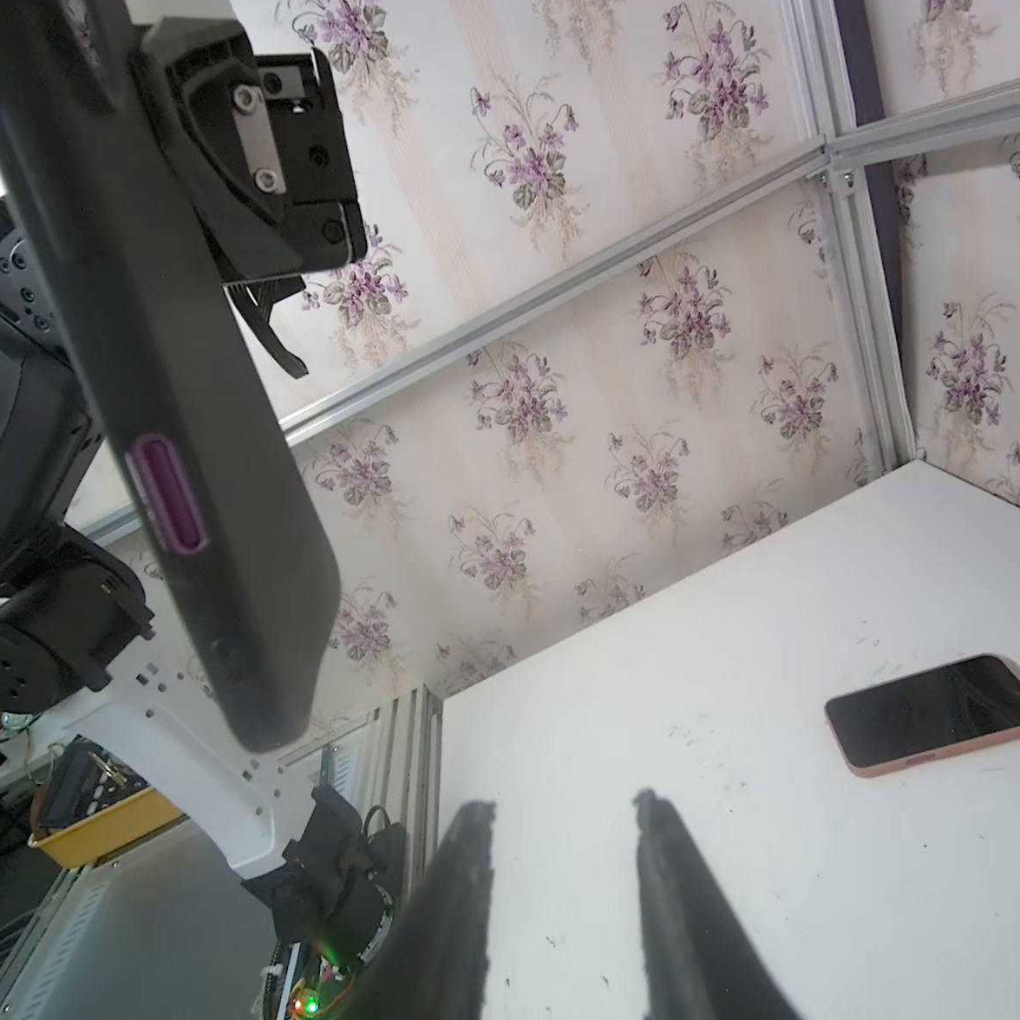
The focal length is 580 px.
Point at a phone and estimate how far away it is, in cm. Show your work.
Position in the image: (947, 710)
Edge pixels: (926, 671), (948, 754)
Apparent size = sqrt((948 - 926)**2 + (754 - 671)**2) = 86 px
Real size ~ 7.0 cm
Depth = focal length * real size / apparent size = 580 * 7.0 / 86 = 47.2 cm
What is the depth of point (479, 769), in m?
0.663
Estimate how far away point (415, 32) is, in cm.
58.8
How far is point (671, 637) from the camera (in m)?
0.706
